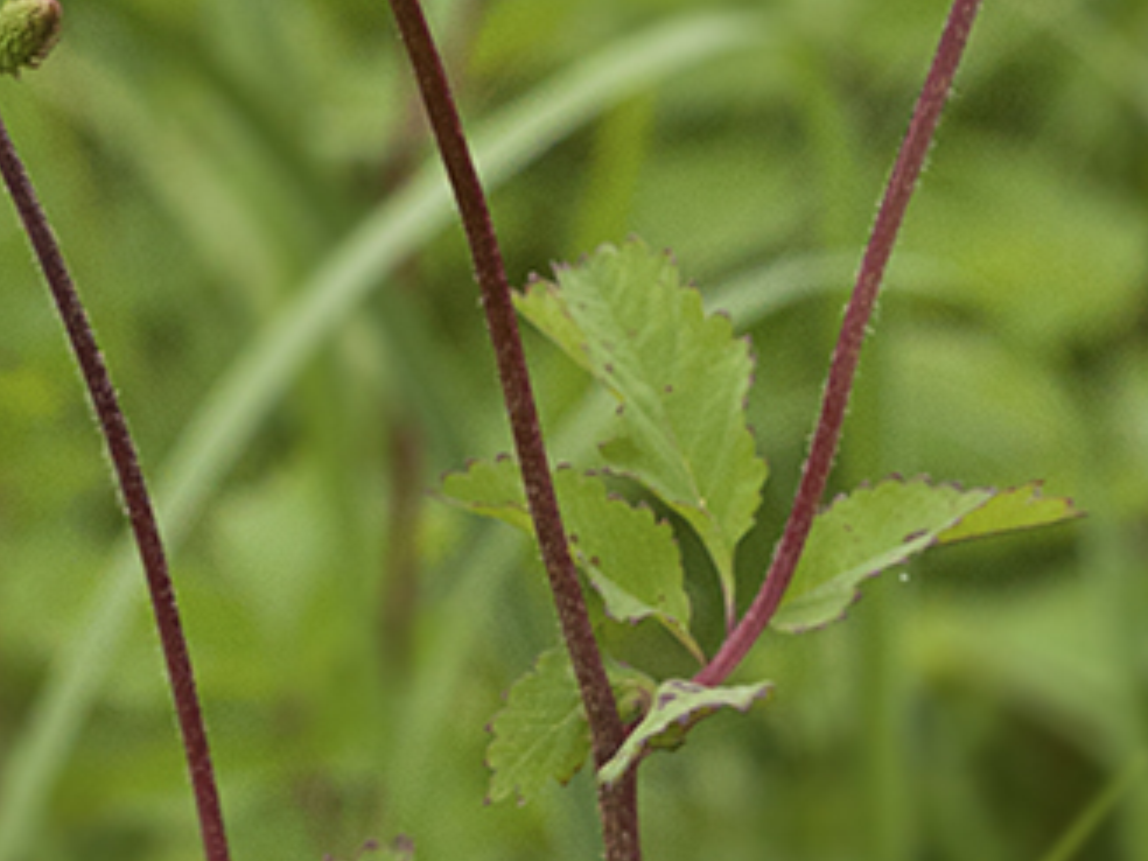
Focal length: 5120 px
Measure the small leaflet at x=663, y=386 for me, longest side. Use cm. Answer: Probably 3.0 cm.
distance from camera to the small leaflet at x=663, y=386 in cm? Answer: The depth is 40.7 cm.
